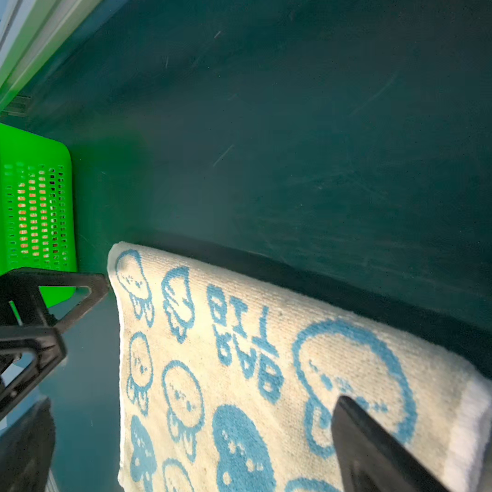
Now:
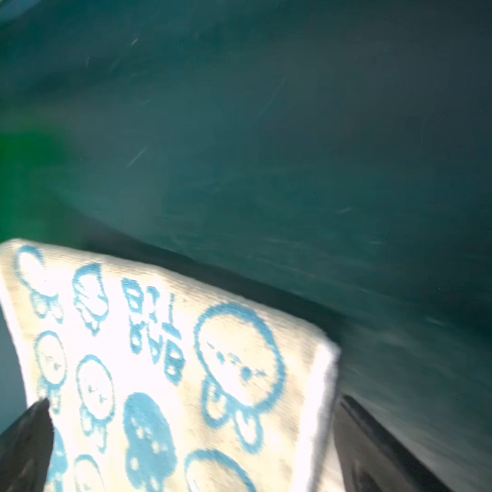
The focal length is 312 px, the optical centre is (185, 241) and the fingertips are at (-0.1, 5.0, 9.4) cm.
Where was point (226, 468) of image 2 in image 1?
out of view
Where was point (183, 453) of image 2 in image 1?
[283, 478]
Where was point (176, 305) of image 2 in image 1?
[269, 319]
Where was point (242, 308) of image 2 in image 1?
[354, 327]
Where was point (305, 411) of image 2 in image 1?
[447, 465]
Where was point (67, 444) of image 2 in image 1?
[156, 446]
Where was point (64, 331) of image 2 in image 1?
[152, 334]
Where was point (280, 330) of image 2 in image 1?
[409, 357]
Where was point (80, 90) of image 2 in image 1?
[161, 93]
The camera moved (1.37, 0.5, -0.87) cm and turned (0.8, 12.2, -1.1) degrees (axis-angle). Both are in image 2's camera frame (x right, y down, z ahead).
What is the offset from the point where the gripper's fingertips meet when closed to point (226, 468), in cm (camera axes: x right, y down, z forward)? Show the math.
Match in image 1: out of view, so can't triangulate
Depth by eye ~ 15.6 cm
Right of the camera ~ 2.1 cm
Down from the camera ~ 10.7 cm
Offset = (right, down, depth) - fingertips = (2.1, 10.7, 15.6) - (-0.1, 5.0, 9.4) = (2.2, 5.7, 6.2) cm
Between the fingers? no
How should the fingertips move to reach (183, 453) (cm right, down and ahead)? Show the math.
Match in image 1: (283, 478)
Lens distortion: small
Without the rotation = (283, 478) rotated by (-0.8, -12.2, 1.1) degrees = (210, 476)
Disparity in x = 210 - 183 = 27 px
Pixels from centre = 210 - 185 = 25 px
Depth = (focal length * move right - pixels from centre * move ahead) / disparity = (312 * 1.37 - 25 * (-0.87)) / 27 = (427.44 - (-21.75)) / 27 = 449.19 / 27 = 16.6 cm
Right of the camera ~ -0.1 cm
Down from the camera ~ 10.6 cm
Offset = (right, down, depth) - fingertips = (-0.1, 10.6, 16.6) - (-0.1, 5.0, 9.4) = (0.0, 5.6, 7.2) cm
Between the fingers? no
